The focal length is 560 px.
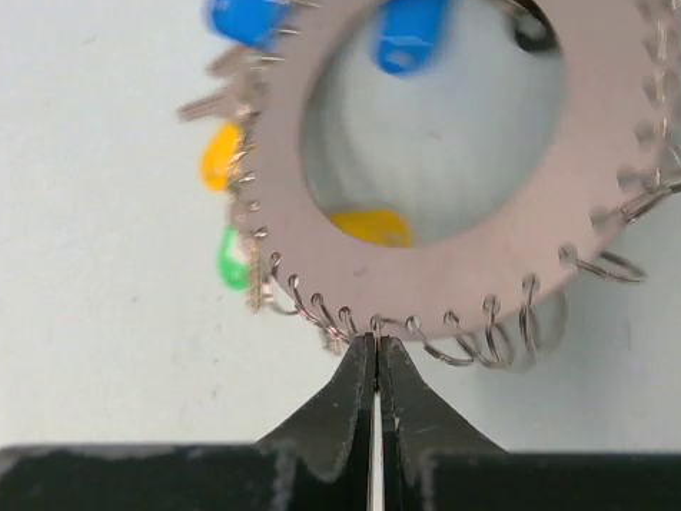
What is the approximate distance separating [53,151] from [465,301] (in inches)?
10.08

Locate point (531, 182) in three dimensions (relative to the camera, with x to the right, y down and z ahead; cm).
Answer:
(5.4, -2.0, 15.4)

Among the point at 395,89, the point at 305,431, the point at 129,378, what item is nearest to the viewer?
the point at 305,431

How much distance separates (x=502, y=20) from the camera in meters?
0.174

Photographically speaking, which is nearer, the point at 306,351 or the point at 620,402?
the point at 620,402

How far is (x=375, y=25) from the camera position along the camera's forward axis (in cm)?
19.4

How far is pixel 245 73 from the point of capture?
0.215 meters

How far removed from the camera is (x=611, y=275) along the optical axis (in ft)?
0.515

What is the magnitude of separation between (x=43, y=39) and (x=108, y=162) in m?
0.082

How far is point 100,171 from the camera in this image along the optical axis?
294 mm

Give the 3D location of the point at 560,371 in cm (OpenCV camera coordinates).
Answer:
(6.9, 3.6, 17.0)

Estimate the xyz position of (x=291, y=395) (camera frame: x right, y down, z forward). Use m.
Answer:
(-0.020, 0.059, 0.233)

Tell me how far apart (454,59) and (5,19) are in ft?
0.910

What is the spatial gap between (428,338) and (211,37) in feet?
0.534

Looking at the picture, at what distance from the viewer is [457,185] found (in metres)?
0.185

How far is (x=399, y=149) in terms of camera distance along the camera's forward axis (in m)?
0.197

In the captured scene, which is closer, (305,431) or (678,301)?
(305,431)

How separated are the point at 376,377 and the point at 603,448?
0.096 m

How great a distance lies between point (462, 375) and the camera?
0.188m

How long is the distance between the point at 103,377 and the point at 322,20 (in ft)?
0.716

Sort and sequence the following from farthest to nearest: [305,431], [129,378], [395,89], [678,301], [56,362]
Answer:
[56,362] > [129,378] > [395,89] > [678,301] > [305,431]

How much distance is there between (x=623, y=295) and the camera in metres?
0.158

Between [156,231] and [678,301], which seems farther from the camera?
[156,231]
